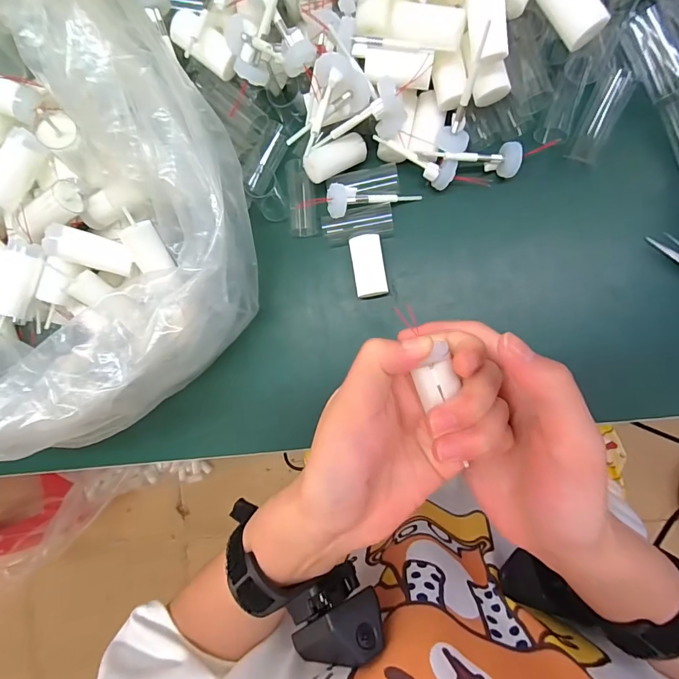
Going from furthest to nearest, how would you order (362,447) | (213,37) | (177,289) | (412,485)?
1. (213,37)
2. (177,289)
3. (412,485)
4. (362,447)

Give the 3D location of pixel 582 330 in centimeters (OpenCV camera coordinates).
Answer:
(16.7, -0.6, 27.4)

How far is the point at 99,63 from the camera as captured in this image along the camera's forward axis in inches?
7.66

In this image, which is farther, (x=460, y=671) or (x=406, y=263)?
(x=406, y=263)

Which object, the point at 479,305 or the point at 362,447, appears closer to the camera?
the point at 362,447

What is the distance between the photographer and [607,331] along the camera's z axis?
0.27 meters

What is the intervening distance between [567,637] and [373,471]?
185 mm

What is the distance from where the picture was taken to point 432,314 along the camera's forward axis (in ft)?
0.90

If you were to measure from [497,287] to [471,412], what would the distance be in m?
0.13

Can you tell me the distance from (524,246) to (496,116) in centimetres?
8.6

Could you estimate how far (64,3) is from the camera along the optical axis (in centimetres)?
18.7

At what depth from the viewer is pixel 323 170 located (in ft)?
0.87

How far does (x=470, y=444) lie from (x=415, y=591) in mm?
133

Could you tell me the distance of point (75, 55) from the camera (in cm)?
18.9

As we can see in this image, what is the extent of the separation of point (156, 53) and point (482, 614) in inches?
14.92

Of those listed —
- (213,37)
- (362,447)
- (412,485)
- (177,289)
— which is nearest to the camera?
(362,447)

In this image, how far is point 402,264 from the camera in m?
0.28

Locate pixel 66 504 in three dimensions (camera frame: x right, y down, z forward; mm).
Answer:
(-595, 359, 869)

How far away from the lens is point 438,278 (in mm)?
277

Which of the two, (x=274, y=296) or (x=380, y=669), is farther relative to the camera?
(x=274, y=296)

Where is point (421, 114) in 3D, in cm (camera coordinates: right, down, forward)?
(5.4, -14.9, 26.4)

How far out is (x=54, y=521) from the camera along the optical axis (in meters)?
0.86

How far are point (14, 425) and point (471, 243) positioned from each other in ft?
0.95
